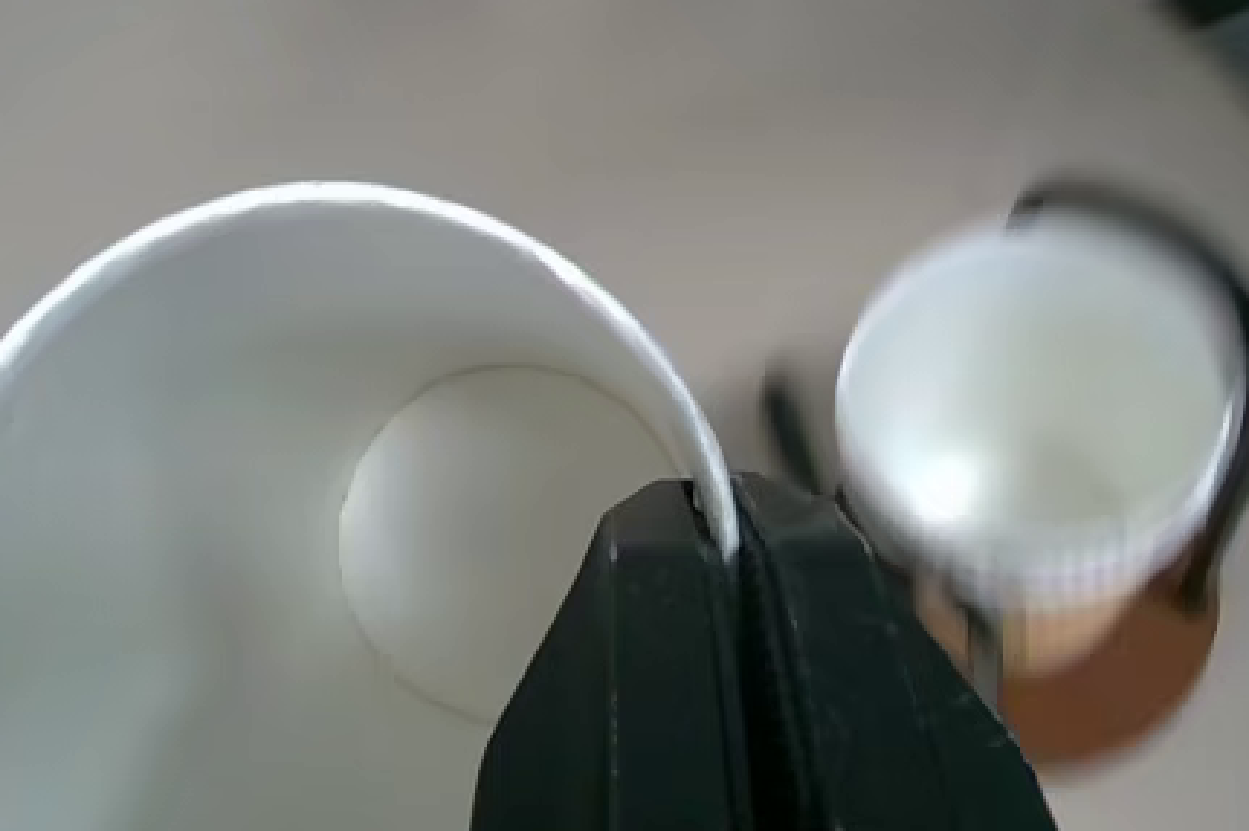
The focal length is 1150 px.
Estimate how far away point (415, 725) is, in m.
0.146
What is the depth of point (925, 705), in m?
0.065
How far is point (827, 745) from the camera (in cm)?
6.2
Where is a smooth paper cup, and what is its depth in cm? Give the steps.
Pixel: (1038, 380)
Edge pixels: (905, 556), (1179, 261)
Apparent size = sqrt((1179 - 905)**2 + (556 - 261)**2) = 403 px
True size ~ 8.0 cm
Depth = focal length * true size / apparent size = 1150 * 8.0 / 403 = 22.8 cm
